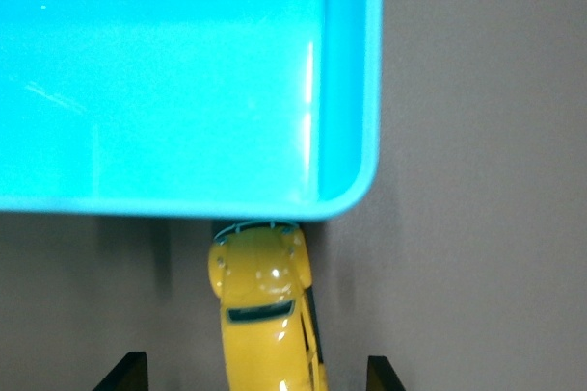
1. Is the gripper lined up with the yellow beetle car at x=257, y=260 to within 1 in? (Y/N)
N
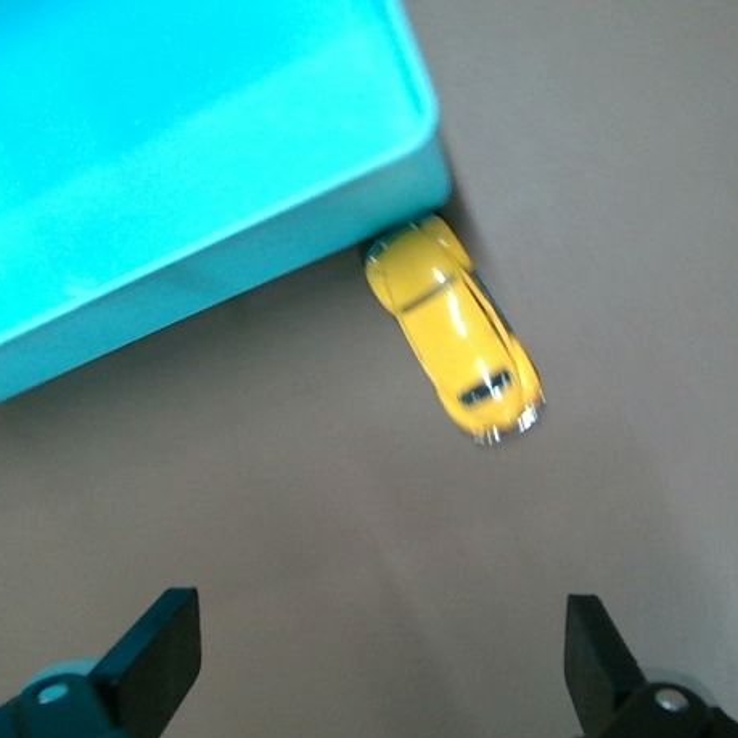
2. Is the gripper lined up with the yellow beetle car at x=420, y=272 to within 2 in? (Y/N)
N
